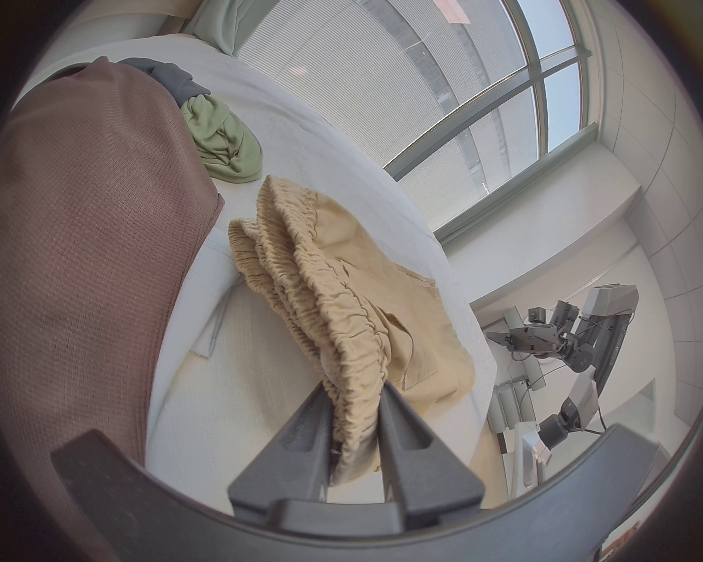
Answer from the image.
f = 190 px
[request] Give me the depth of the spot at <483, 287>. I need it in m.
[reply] About 1.744 meters
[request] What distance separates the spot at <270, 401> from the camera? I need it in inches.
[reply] About 4.1 inches
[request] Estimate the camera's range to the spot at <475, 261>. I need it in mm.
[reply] About 1827 millimeters
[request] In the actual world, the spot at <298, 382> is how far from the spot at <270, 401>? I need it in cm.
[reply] About 2.6 centimeters
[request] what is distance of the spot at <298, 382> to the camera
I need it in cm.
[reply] About 12.8 centimeters
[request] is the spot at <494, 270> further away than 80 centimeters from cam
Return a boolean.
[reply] True
